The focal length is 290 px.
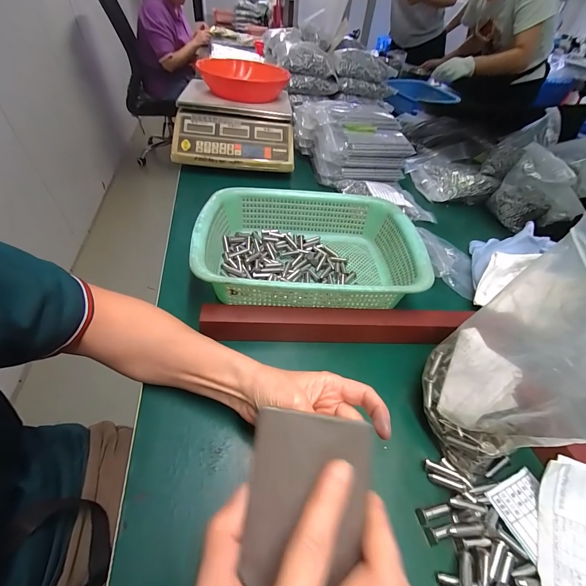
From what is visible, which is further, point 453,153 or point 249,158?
point 453,153

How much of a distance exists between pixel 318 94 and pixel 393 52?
99.5 centimetres

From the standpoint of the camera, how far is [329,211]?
0.478 m

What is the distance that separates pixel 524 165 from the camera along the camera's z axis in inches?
22.47

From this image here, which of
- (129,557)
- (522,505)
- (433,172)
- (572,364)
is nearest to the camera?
(572,364)

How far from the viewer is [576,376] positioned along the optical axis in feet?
0.573

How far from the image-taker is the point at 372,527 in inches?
5.79

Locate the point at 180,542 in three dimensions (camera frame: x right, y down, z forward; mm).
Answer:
(-85, 190, 219)

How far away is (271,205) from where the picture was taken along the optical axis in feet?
1.536

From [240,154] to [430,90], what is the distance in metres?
1.000

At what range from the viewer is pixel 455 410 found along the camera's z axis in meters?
0.263

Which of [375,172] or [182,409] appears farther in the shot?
[375,172]

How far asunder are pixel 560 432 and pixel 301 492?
0.549ft

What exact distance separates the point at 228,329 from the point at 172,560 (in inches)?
7.70

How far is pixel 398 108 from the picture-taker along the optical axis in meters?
0.992

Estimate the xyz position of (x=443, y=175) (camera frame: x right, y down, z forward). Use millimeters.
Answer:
(347, -272, 667)

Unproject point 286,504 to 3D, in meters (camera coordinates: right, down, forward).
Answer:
(-0.004, 0.120, 0.163)

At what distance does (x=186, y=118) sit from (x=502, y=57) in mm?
1265

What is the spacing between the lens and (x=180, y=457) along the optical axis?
0.259m

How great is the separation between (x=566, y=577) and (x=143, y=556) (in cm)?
31.6

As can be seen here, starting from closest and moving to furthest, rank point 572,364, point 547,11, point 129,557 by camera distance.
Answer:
point 572,364 < point 129,557 < point 547,11

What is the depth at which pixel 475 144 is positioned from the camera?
2.443ft

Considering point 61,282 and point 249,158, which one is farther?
point 249,158
